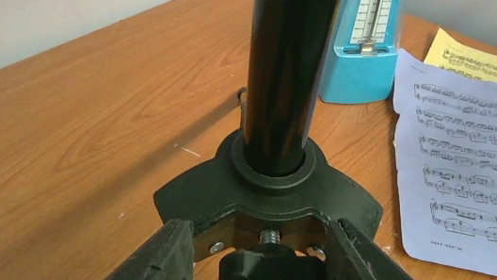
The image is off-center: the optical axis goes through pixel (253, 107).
Q: position of the white page wrt camera, x forward, y left, z up, units m?
A: 0.422, -0.259, -0.040
